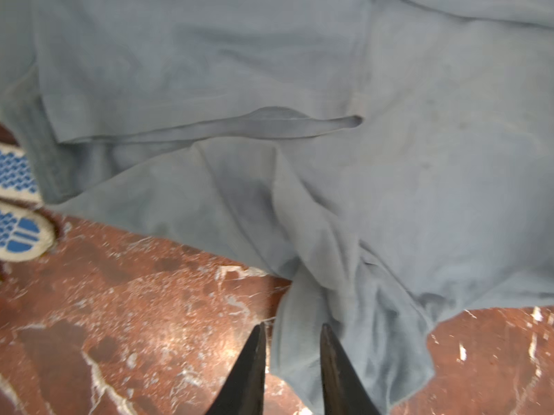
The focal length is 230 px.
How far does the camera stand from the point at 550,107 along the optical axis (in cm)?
20.5

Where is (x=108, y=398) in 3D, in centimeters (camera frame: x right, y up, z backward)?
(-10.8, -11.5, -15.8)

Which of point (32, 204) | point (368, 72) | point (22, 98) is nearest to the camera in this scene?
point (22, 98)

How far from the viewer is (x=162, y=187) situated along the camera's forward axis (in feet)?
0.530

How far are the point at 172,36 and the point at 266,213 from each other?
0.120 meters

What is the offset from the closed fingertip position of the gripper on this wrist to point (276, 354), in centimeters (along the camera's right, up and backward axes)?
(-0.5, -3.6, -5.3)

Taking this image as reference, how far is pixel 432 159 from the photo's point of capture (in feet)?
0.613

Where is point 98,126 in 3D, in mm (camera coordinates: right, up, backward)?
(-107, 46, -148)

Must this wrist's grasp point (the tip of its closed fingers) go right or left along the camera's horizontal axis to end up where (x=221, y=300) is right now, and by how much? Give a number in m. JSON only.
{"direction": "left", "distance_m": 0.044}

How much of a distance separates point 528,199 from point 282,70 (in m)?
0.243

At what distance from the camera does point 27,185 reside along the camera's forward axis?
154 mm

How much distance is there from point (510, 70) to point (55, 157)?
362 millimetres

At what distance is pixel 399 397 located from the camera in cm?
16.3

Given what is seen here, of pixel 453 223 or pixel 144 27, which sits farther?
pixel 453 223

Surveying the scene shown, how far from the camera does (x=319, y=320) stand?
14.4 cm

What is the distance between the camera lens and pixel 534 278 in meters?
0.195

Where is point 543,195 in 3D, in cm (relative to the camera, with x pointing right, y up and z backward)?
(24.8, 1.0, -20.0)

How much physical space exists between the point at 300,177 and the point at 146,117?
0.113 m

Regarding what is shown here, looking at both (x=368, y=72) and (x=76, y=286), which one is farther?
(x=368, y=72)

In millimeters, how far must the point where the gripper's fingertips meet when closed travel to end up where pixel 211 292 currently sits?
90

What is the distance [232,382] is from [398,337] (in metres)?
0.144

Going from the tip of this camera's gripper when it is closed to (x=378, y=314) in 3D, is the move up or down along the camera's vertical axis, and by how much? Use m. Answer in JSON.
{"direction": "down", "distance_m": 0.021}

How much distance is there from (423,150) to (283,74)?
12.8 centimetres

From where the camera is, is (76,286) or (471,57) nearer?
(76,286)

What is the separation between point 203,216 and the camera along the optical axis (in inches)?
6.52

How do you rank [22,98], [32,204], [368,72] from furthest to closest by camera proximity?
1. [368,72]
2. [32,204]
3. [22,98]

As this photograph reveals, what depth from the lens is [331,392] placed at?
68 millimetres
